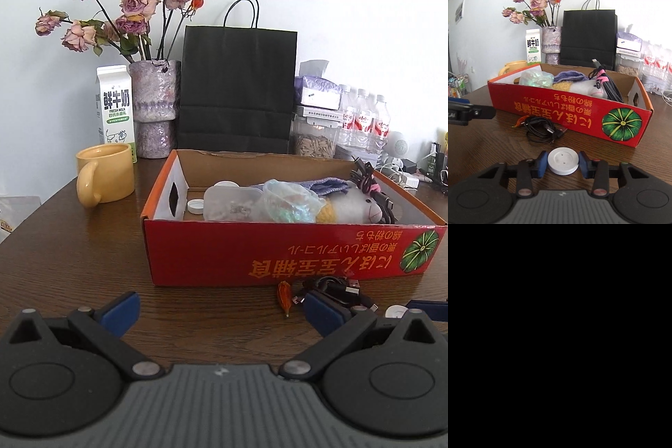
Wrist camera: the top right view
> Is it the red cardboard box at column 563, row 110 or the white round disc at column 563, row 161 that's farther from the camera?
The red cardboard box, it's more distant.
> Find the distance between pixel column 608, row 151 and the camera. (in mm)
It's roughly 173 mm from the lens.
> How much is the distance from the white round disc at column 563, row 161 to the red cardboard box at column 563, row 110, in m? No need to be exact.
My estimate is 0.09 m.
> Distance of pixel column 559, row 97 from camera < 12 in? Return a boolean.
true
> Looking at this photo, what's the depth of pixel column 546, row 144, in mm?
The camera is 187 mm from pixel column 546, row 144.
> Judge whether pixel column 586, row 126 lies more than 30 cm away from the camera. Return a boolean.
false
